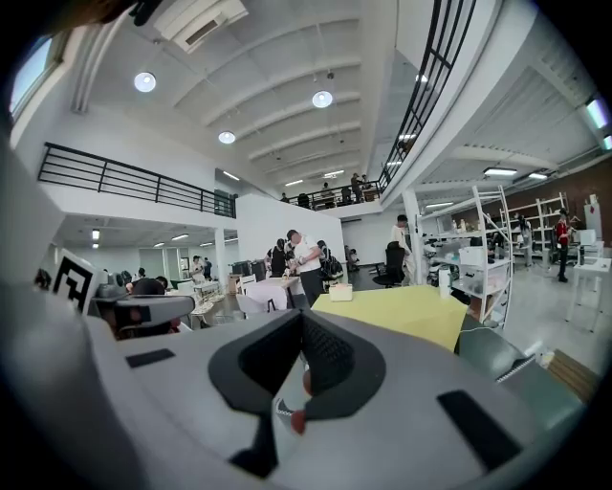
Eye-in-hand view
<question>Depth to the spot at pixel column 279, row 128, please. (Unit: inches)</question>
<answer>199.2</answer>
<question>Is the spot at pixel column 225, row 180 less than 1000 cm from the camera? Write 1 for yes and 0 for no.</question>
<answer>1</answer>
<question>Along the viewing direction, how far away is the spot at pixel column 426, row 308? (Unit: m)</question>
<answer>0.775</answer>
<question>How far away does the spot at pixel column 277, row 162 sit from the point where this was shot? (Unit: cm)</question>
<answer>717.7</answer>
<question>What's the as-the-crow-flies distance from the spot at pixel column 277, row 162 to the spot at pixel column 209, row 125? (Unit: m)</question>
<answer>3.830</answer>
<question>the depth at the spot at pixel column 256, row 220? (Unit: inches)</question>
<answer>197.5</answer>
